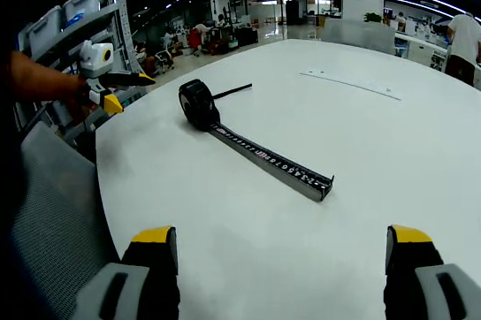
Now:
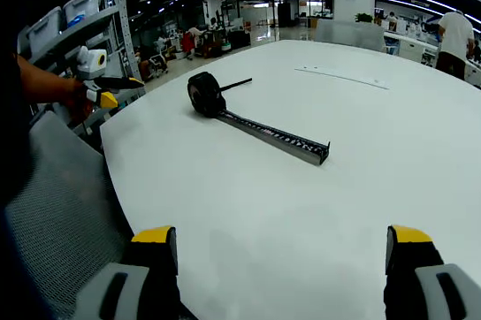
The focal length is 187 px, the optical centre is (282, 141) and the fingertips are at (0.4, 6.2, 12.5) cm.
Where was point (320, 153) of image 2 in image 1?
[321, 188]
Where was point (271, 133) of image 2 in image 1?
[267, 156]
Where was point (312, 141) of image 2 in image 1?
[314, 172]
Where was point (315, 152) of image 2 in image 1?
[316, 187]
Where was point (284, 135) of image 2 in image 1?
[281, 161]
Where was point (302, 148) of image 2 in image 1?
[301, 179]
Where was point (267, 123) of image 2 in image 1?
[263, 141]
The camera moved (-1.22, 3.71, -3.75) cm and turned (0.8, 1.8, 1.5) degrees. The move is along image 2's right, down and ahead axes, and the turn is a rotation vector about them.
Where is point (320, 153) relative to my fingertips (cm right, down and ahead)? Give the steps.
In image 1: (321, 188)
Lens distortion: small
Without the rotation = (321, 188) rotated by (-0.8, -1.8, -1.5) degrees = (316, 190)
Shift in y = 190 - 153 = 37 px
Pixels from centre = 190 - 141 = 49 px
Depth = (focal length * move down - pixels from centre * move ahead) / shift = (187 * 3.71 - 49 * (-3.75)) / 37 = (693.77 - (-183.75)) / 37 = 877.52 / 37 = 23.7 cm
Right of the camera = (x - centre x) * depth / focal length = (320 - 282) * 23.7 / 187 = 4.8 cm
Down from the camera = (y - centre y) * depth / focal length = (153 - 141) * 23.7 / 187 = 1.5 cm
Offset = (right, down, depth) - fingertips = (4.8, 1.5, 23.7) - (0.4, 6.2, 12.5) = (4.4, -4.7, 11.2) cm
Between the fingers? no
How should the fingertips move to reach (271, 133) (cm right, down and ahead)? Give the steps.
In image 1: (267, 156)
Lens distortion: small
Without the rotation = (267, 156) rotated by (-0.8, -1.8, -1.5) degrees = (261, 159)
Shift in y = 159 - 133 = 26 px
Pixels from centre = 159 - 141 = 18 px
Depth = (focal length * move down - pixels from centre * move ahead) / shift = (187 * 3.71 - 18 * (-3.75)) / 26 = (693.77 - (-67.5)) / 26 = 761.27 / 26 = 29.3 cm
Right of the camera = (x - centre x) * depth / focal length = (271 - 282) * 29.3 / 187 = -1.7 cm
Down from the camera = (y - centre y) * depth / focal length = (133 - 141) * 29.3 / 187 = -1.3 cm
Offset = (right, down, depth) - fingertips = (-1.7, -1.3, 29.3) - (0.4, 6.2, 12.5) = (-2.1, -7.5, 16.8) cm
Between the fingers? no
